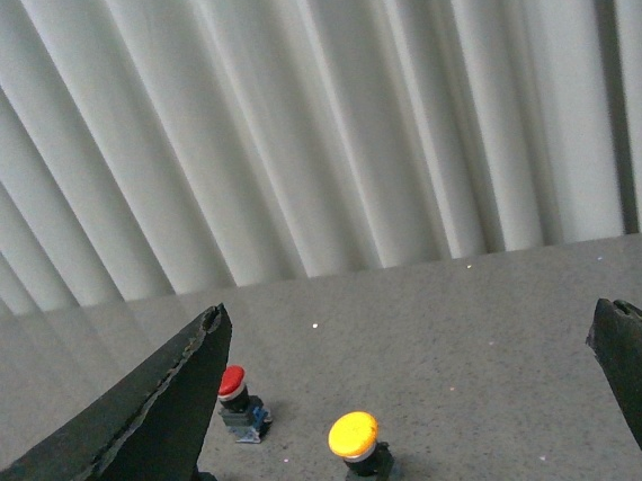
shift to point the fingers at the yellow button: Left by 1 cm, down by 24 cm.
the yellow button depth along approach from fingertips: 13 cm.
